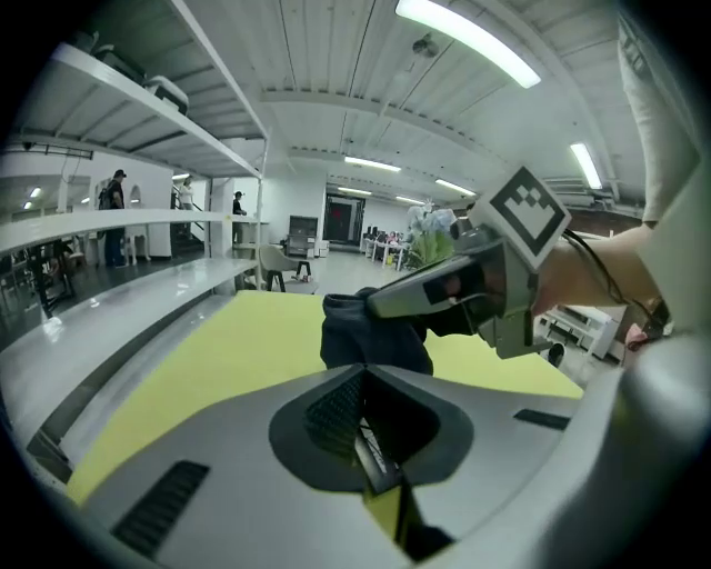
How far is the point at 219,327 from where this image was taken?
283mm

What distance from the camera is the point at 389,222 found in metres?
5.09

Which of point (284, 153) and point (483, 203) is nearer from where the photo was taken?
point (483, 203)

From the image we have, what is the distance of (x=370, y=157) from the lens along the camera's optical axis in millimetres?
3413

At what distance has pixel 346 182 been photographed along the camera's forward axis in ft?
15.31

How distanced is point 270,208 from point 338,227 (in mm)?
2138

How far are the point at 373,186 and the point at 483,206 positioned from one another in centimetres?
550.1

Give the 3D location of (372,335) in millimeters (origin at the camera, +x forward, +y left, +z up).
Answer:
(152, -15, -49)

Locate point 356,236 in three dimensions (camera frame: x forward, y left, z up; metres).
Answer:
(5.247, 0.035, 1.522)

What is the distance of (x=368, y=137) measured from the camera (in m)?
2.54

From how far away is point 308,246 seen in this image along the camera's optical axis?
4.88 metres

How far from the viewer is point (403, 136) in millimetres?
2350

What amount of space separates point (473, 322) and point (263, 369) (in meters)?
0.29

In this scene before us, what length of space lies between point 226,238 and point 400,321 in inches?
82.51

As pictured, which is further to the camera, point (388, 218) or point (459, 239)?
point (388, 218)

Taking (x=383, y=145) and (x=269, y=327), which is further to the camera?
(x=383, y=145)

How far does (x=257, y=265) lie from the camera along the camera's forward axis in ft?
5.04
